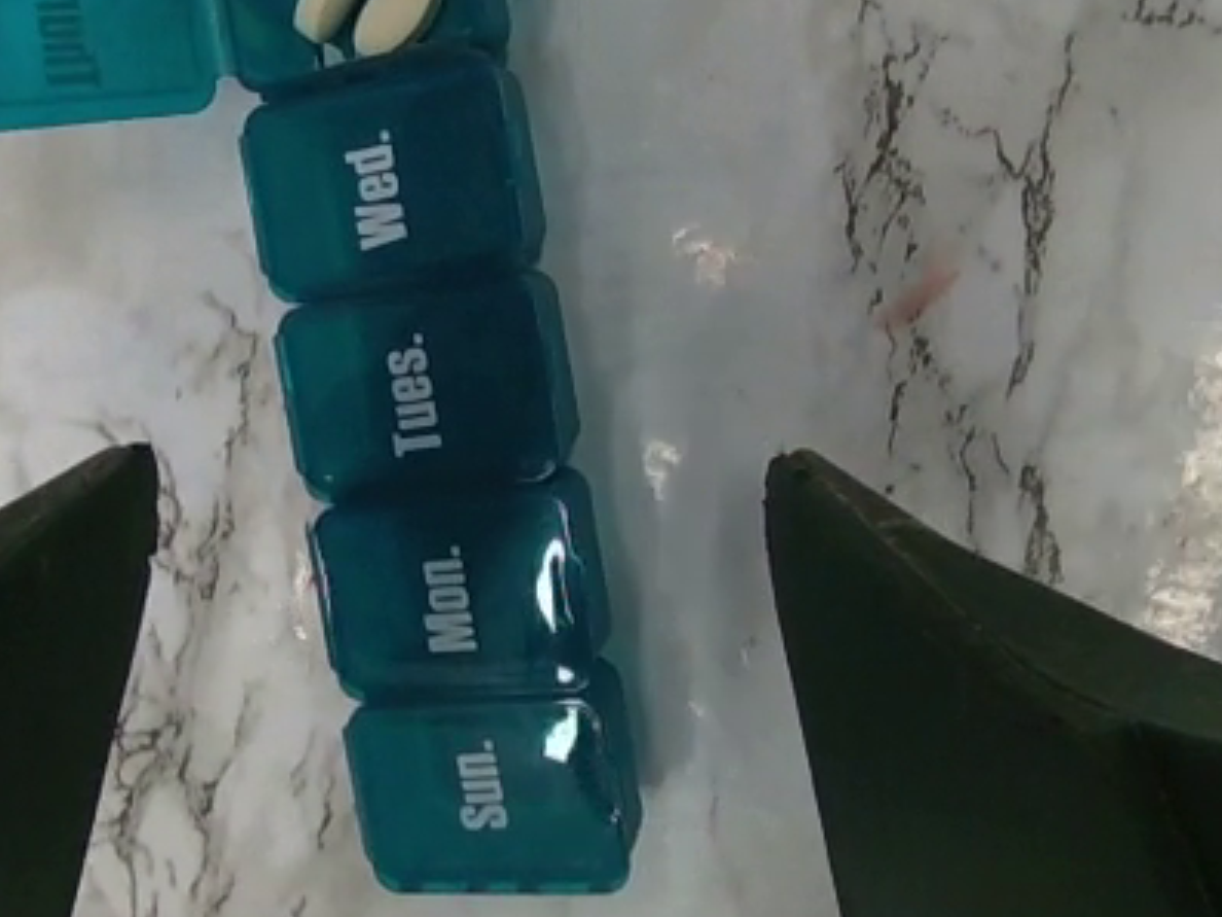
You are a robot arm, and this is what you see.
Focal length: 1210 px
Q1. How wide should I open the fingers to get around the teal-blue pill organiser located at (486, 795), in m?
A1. I'd estimate 0.027 metres.

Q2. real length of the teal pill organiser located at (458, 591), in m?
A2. About 0.040 metres.

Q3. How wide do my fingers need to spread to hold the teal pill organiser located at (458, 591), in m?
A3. 0.028 metres wide.

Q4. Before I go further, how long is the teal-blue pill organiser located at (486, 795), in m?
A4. Around 0.040 metres long.

